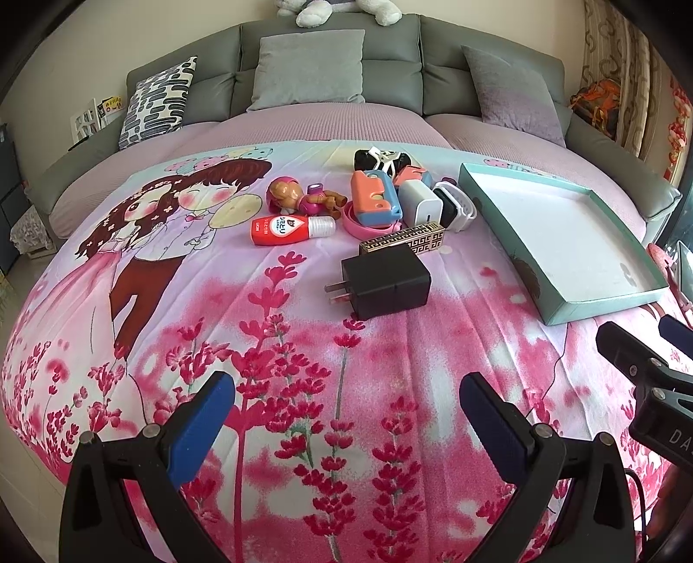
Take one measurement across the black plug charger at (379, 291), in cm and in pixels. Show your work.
Actual span ≈ 4.4 cm
Opposite edges: (370, 252), (385, 314)
Apparent span = √((385 − 370)² + (314 − 252)²) = 64 px
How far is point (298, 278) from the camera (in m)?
0.200
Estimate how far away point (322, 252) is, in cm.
22.0
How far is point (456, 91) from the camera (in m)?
0.716
